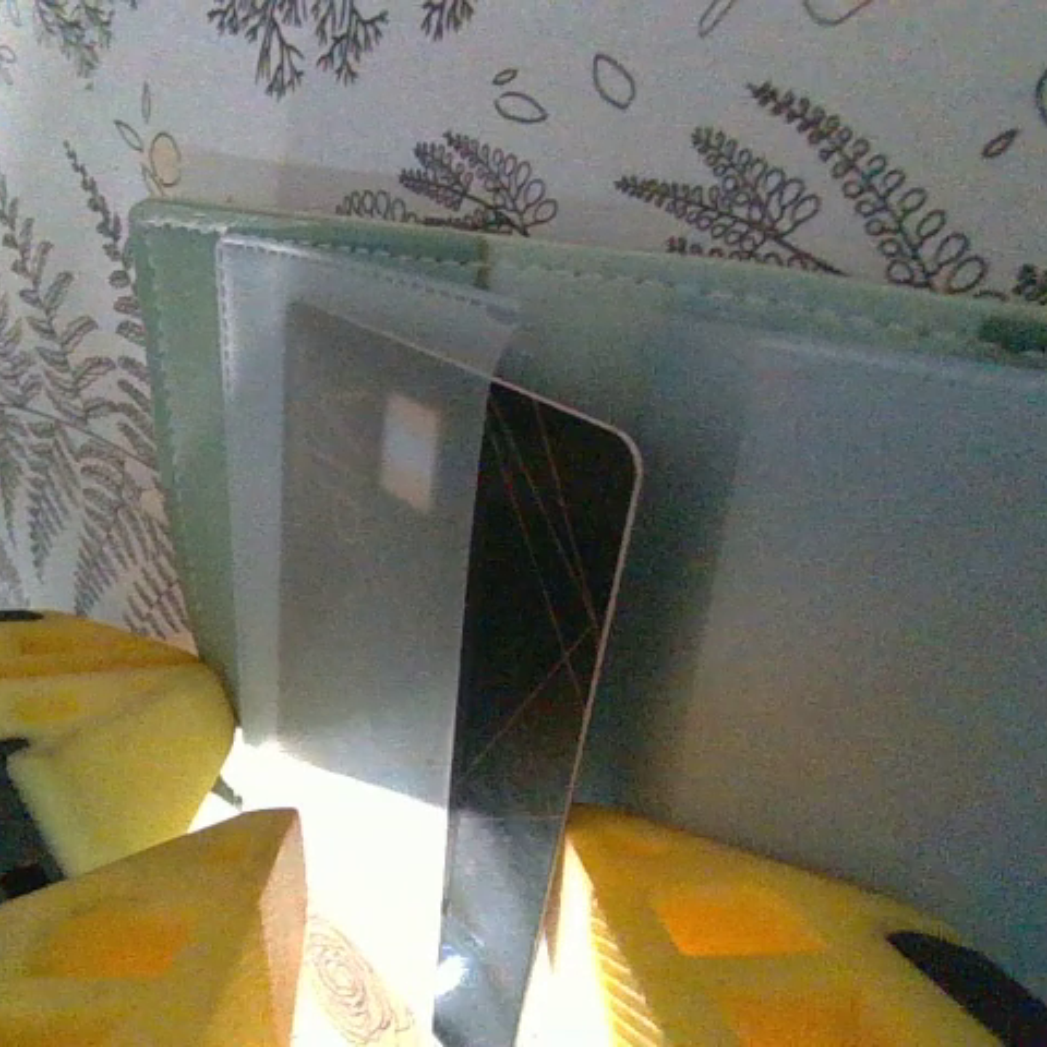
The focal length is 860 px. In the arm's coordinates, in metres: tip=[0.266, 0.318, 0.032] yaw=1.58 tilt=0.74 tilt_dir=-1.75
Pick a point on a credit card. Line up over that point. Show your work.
Credit card: pixel (550, 568)
Spot straight below the gripper: (499, 790)
Error right in the picture ≈ 0.007 m
Error up in the picture ≈ 0.031 m
Picture right, in the arm's axes = (cos(yaw), sin(yaw)) = (cos(1.58), sin(1.58)) = (-0.009, 1.000)
Picture up, in the arm's axes = (-sin(yaw), cos(yaw)) = (-1.000, -0.009)
Move = error right × picture right + error up × picture up = 0.007 × (-0.009, 1.000) + 0.031 × (-1.000, -0.009) = (-0.031, 0.007) m
Goal = tip + move = (0.266, 0.318) + (-0.031, 0.007) = (0.235, 0.325) m
Distance to move = √((-0.031)² + 0.007²) = 0.032 m
Lined up before the move (within 0.02 m)? 0.032 ≥ 0.02, so no
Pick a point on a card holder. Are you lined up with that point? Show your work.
Card holder: pixel (182, 393)
Spot straight below the gripper: (499, 790)
Error right in the picture ≈ -0.061 m
Error up in the picture ≈ 0.042 m
Picture right, in the arm's axes = (cos(yaw), sin(yaw)) = (cos(1.58), sin(1.58)) = (-0.009, 1.000)
Picture up, in the arm's axes = (-sin(yaw), cos(yaw)) = (-1.000, -0.009)
Move = error right × picture right + error up × picture up = -0.061 × (-0.009, 1.000) + 0.042 × (-1.000, -0.009) = (-0.041, -0.061) m
Goal = tip + move = (0.266, 0.318) + (-0.041, -0.061) = (0.225, 0.257) m
Distance to move = √((-0.041)² + (-0.061)²) = 0.073 m
Lined up (within 0.02 m)? 0.073 ≥ 0.02, so no
